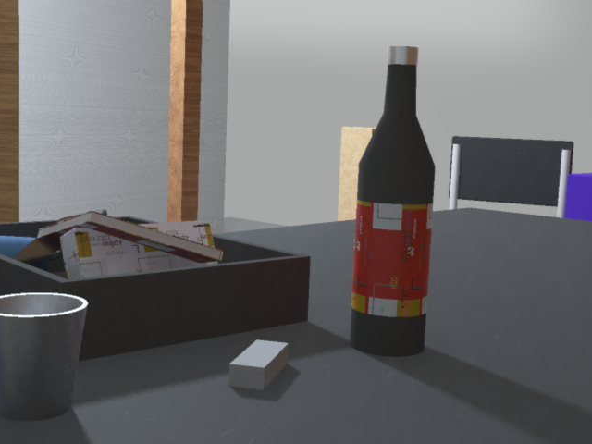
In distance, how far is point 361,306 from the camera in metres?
0.813

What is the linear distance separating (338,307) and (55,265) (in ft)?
1.349

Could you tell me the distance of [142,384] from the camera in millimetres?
690

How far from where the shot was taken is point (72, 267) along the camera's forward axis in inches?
34.44

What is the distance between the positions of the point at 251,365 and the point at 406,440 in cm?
15.8

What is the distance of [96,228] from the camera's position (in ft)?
2.839

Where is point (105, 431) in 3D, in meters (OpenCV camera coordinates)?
(-0.136, 0.150, 0.584)

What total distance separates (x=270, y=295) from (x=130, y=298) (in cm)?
17.4

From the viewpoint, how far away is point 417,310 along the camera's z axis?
807mm

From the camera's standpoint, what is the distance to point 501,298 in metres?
1.103

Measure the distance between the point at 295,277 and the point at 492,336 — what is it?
0.225 metres

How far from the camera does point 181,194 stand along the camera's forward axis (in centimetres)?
294.8

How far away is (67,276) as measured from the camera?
88.4 cm

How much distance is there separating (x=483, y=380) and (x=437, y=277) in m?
0.505

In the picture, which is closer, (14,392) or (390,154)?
(14,392)

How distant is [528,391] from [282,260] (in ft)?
0.992

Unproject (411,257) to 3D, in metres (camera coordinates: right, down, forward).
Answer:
(0.112, 0.035, 0.794)

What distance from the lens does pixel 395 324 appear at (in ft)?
2.624

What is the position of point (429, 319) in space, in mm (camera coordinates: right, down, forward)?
(157, 115, 965)
